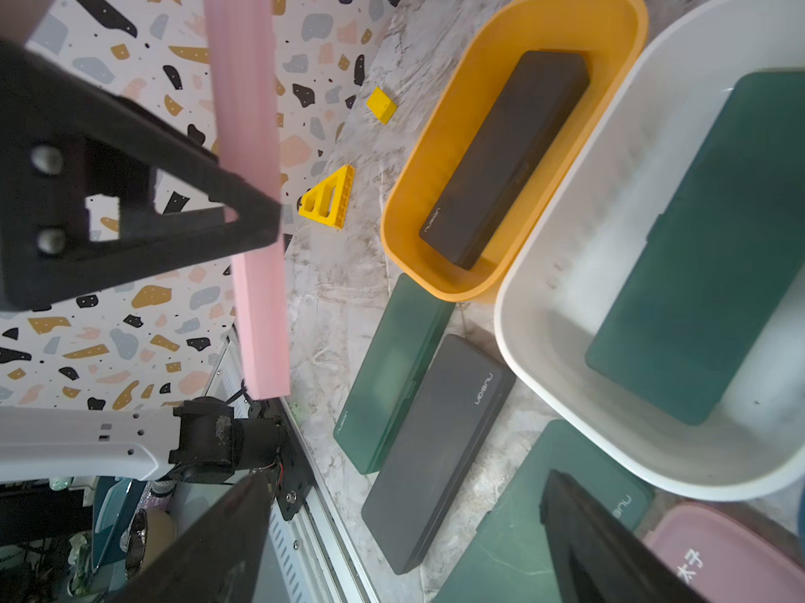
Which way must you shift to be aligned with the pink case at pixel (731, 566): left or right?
right
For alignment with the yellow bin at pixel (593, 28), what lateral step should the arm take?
15.1 cm to the right
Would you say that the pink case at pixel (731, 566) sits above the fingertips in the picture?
no
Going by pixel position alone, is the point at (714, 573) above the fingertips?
no
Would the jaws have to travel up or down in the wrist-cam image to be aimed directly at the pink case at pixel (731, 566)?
down
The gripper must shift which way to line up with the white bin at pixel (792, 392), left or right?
right
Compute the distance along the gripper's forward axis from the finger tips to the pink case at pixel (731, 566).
3.8 cm
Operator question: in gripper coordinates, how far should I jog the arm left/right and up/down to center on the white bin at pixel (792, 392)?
20.8 cm to the right, then 3.6 cm down
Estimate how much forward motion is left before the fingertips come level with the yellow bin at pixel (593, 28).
28.2 cm
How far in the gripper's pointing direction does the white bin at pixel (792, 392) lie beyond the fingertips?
8.3 cm
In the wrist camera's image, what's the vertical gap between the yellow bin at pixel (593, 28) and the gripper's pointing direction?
15.1 cm up
